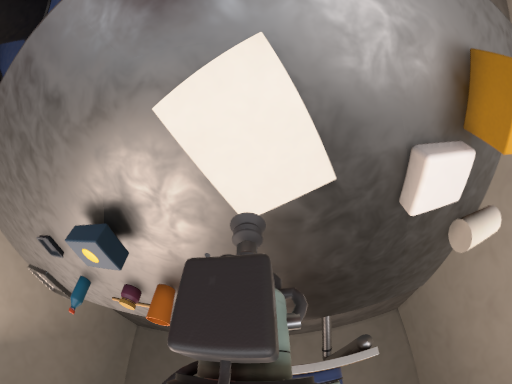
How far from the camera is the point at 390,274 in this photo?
0.47 meters

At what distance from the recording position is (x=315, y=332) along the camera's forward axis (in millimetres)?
3381

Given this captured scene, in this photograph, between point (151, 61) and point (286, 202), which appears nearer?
point (151, 61)

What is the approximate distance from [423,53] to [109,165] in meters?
0.51

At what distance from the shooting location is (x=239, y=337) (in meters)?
0.04

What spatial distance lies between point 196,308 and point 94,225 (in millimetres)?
388

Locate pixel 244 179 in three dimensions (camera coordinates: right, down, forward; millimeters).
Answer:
(-16, -17, 268)

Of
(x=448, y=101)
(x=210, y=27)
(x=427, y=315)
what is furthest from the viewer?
(x=427, y=315)

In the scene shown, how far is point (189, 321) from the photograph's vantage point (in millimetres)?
45

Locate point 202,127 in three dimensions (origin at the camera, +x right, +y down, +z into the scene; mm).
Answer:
(-66, -79, 224)

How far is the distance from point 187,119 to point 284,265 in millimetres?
340

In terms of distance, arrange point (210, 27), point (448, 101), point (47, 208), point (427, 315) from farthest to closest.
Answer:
point (427, 315), point (47, 208), point (448, 101), point (210, 27)

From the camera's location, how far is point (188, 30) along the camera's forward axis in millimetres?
155

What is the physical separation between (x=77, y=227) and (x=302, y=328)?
13.402 ft

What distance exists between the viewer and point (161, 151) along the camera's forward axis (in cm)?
24.3

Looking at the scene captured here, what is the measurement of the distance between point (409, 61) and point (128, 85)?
0.37 meters

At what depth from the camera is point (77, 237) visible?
0.26 meters

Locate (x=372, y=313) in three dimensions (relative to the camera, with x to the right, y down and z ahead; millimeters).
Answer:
(2492, 2599, 3065)

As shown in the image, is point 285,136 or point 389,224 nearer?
point 285,136

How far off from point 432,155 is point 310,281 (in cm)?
39.6

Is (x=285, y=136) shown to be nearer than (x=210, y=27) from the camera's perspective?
No

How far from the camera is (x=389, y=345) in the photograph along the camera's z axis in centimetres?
259.0

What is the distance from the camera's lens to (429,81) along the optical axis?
171 mm
